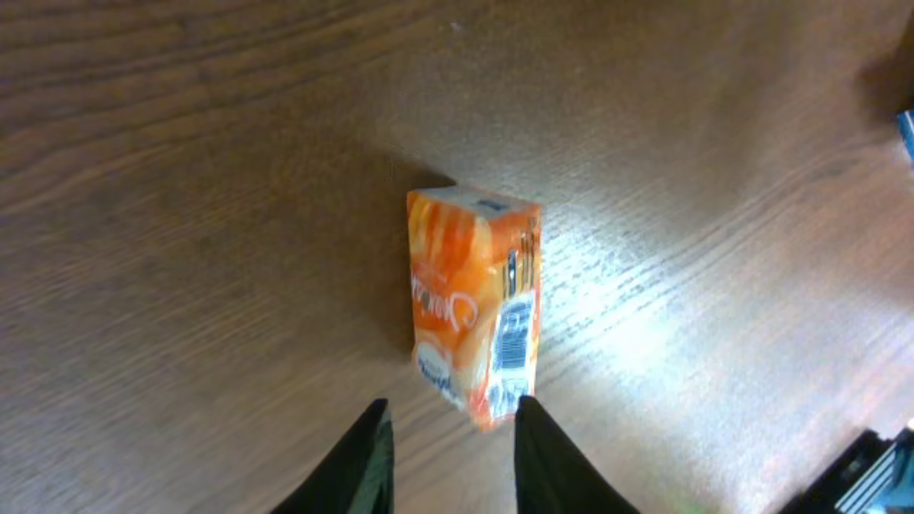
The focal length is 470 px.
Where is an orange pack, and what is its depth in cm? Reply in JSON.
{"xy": [474, 227], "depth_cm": 13.6}
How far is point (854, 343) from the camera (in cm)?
39.5
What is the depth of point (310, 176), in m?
0.157
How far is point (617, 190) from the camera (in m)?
0.222
